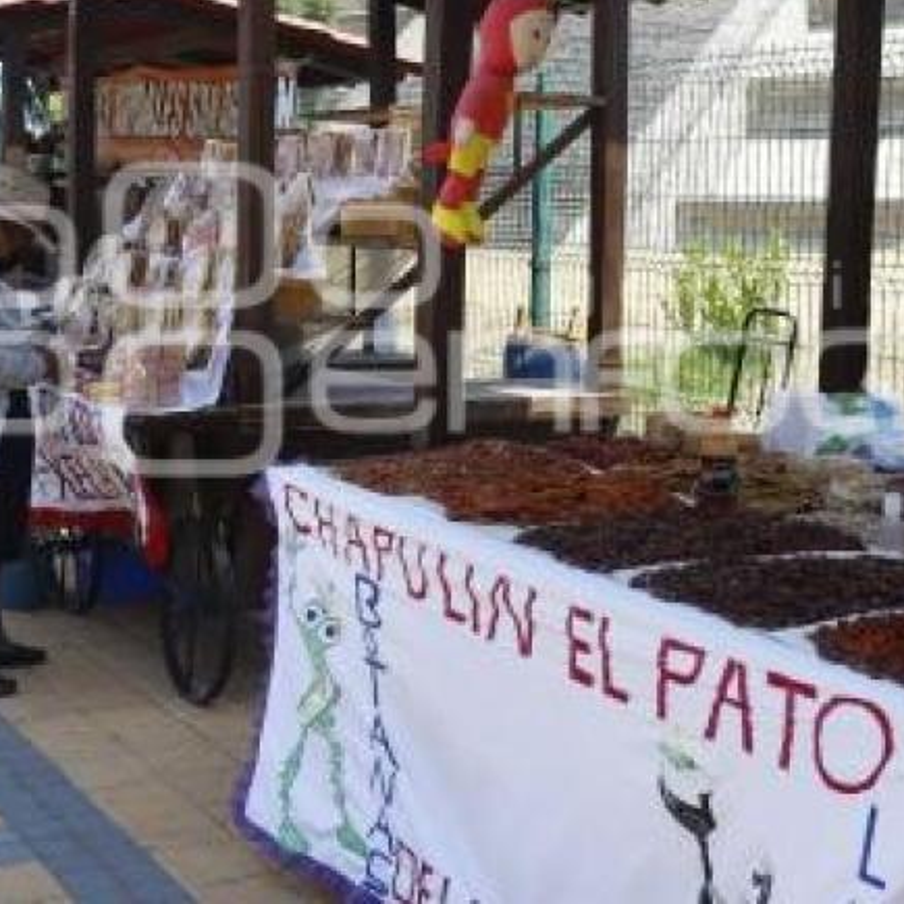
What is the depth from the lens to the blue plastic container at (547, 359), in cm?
709.0
